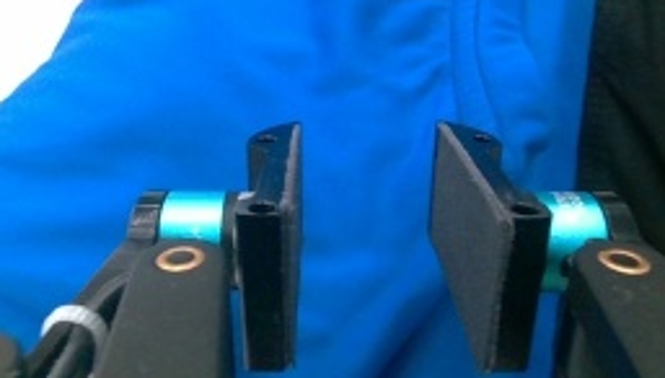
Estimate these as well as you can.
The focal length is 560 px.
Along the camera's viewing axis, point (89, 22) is 18.0 cm out.
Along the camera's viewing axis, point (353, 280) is 13.8 cm out.
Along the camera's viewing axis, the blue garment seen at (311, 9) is 18.2 cm out.
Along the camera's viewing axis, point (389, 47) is 17.5 cm out.
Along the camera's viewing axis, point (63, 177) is 15.5 cm out.
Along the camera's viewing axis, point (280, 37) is 17.7 cm out.
